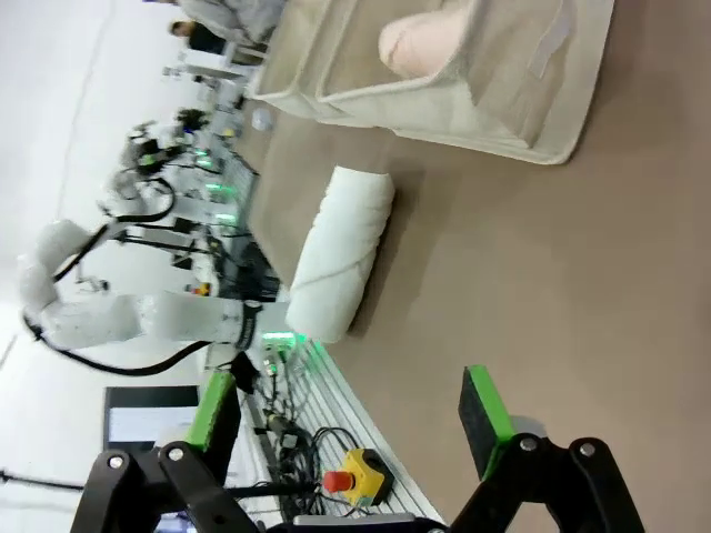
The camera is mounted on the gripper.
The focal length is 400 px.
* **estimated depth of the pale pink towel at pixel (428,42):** 34 cm.
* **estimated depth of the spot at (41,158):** 344 cm.
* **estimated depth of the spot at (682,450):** 17 cm.
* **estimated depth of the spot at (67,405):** 241 cm.
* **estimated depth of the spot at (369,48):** 44 cm.
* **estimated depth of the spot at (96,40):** 334 cm.
